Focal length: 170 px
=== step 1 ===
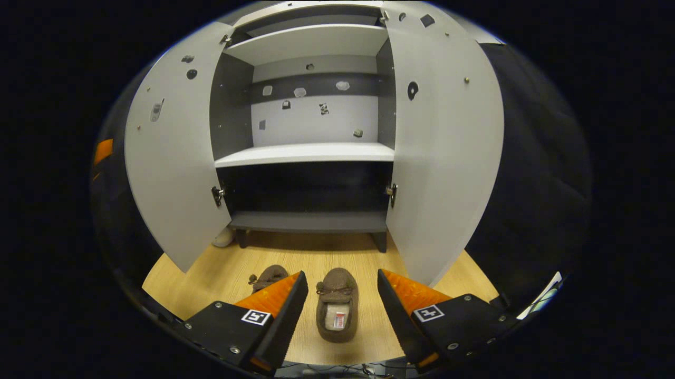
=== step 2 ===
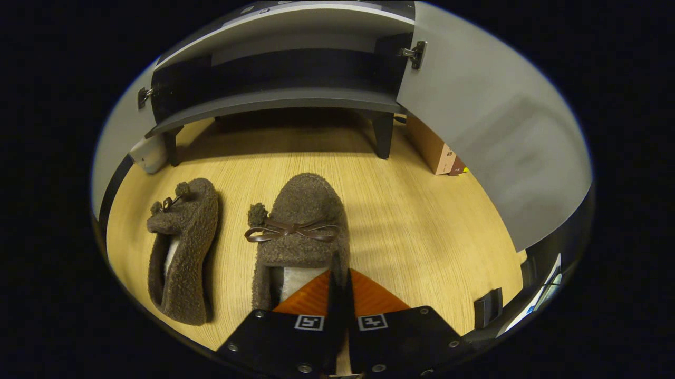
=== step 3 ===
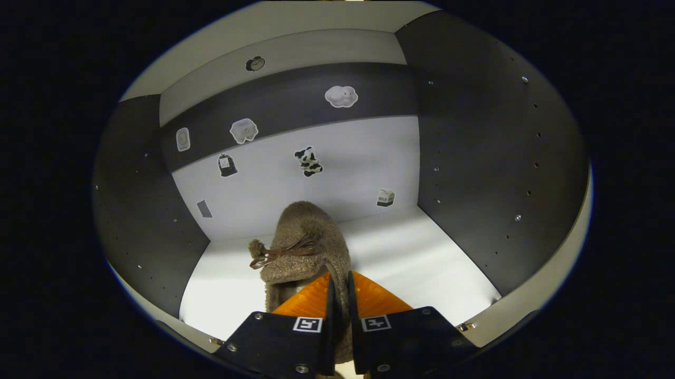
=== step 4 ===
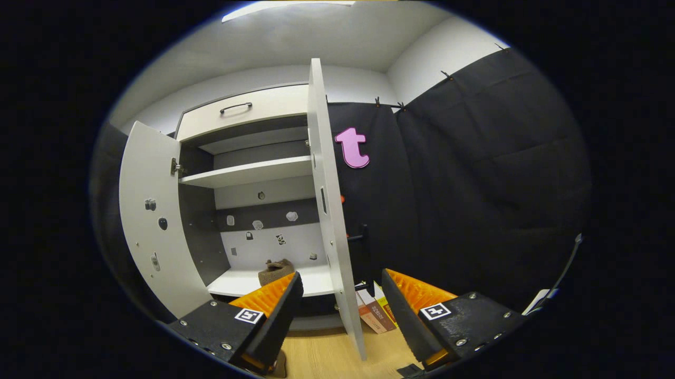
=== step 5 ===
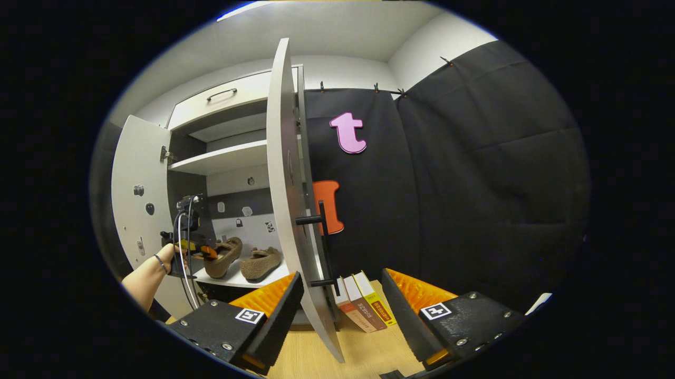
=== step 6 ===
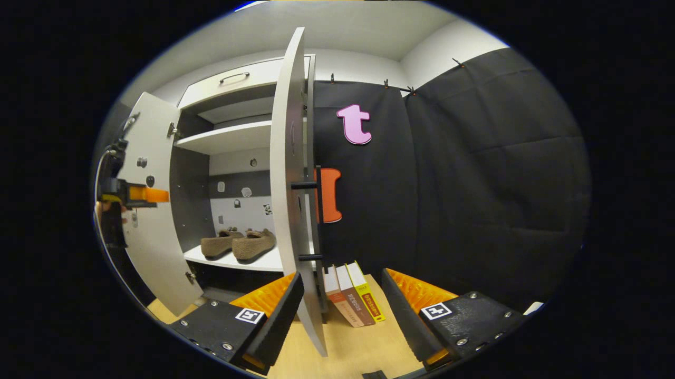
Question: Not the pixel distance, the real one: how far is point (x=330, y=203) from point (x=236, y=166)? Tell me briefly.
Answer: About 50.1 cm, straight-line.

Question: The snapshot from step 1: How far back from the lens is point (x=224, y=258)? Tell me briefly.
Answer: Close to 44.9 cm.

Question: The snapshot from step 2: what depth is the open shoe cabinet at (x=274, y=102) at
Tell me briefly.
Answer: I'd estimate 19.8 cm.

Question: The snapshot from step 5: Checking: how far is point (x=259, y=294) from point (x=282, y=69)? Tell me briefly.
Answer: About 27.8 cm, straight-line.

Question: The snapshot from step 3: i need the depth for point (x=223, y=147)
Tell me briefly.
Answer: Maybe 23.3 cm.

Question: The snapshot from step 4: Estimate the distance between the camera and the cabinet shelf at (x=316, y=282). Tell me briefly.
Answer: Around 51.5 cm.

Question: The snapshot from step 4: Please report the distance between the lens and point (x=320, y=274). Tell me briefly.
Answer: Roughly 58.6 cm from the viewpoint.

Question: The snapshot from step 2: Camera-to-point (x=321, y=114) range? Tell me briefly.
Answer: Its depth is about 44.3 cm.

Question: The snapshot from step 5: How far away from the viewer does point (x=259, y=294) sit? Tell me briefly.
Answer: Roughly 9.5 cm.

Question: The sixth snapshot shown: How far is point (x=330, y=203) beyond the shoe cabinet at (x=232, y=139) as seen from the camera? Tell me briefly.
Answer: 33.0 cm behind.

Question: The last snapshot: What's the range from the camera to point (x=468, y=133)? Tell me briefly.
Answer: Roughly 59.0 cm from the viewpoint.

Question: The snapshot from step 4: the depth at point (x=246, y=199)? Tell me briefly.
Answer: Depth: 70.7 cm.

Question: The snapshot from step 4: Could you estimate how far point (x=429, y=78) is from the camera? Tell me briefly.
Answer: The depth is 111.6 cm.

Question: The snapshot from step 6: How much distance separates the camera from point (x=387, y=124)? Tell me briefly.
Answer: 90.7 cm, roughly.

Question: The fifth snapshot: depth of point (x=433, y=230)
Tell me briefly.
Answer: Maybe 81.7 cm.

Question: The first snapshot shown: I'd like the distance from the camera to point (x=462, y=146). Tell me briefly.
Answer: Roughly 14.9 cm from the viewpoint.

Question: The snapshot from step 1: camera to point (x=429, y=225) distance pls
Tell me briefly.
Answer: I'd estimate 23.1 cm.

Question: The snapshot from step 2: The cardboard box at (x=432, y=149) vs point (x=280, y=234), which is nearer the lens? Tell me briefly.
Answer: The nearer one is point (x=280, y=234).

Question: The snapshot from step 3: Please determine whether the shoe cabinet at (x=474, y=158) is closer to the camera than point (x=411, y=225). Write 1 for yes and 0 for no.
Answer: 1

